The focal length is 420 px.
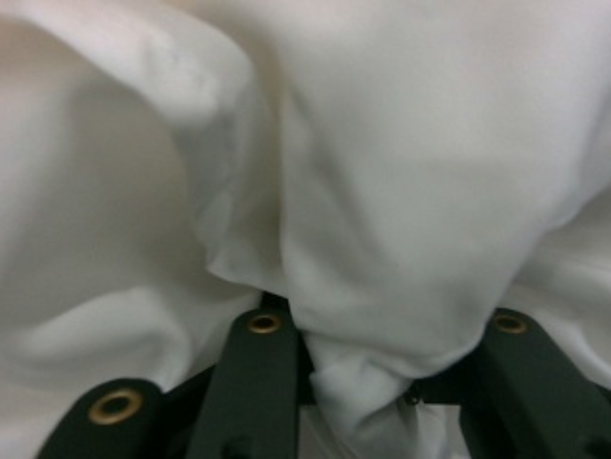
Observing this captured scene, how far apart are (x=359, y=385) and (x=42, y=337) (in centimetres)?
7.2

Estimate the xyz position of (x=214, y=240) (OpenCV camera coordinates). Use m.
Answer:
(-0.018, 0.002, 0.085)

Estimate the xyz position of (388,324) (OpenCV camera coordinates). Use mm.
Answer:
(15, 17, 72)

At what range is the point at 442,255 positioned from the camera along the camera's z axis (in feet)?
0.224

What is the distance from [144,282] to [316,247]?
0.047 m

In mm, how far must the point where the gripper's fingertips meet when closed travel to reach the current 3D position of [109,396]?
69

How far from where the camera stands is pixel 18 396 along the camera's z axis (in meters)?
0.101

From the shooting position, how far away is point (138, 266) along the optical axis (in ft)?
0.325

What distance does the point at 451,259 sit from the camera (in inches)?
2.68

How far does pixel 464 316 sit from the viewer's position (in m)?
0.070

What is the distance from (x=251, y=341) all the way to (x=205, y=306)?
0.101 feet

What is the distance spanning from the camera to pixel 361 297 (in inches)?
2.86

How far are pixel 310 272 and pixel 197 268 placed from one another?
0.111 feet

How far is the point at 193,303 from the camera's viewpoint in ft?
0.323

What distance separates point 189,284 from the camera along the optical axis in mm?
98

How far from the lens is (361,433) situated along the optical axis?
0.081 m

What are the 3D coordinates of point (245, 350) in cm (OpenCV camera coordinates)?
(-1.0, 2.0, 6.8)

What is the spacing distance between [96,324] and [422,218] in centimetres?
7.6
